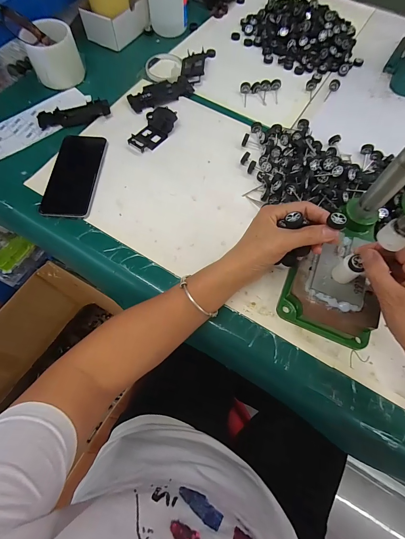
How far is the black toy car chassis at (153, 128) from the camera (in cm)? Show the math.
Edges: (170, 109), (139, 150)
Real size parallel to the image plane ≈ 9.1 cm
Size in pixels = sqrt((170 - 139)^2 + (150 - 109)^2) = 51 px
Focal length ≈ 270 px
Depth = focal length * real size / size in pixels = 270 * 9.1 / 51 = 48.2 cm
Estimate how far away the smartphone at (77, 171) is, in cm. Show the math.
Edges: (84, 136), (62, 217)
Real size parallel to the image plane ≈ 13.6 cm
Size in pixels = sqrt((84 - 62)^2 + (217 - 136)^2) = 84 px
Depth = focal length * real size / size in pixels = 270 * 13.6 / 84 = 43.7 cm
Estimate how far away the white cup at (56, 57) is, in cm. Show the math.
Edges: (37, 19), (68, 89)
Real size parallel to the image plane ≈ 13.9 cm
Size in pixels = sqrt((68 - 37)^2 + (89 - 19)^2) = 77 px
Depth = focal length * real size / size in pixels = 270 * 13.9 / 77 = 48.7 cm
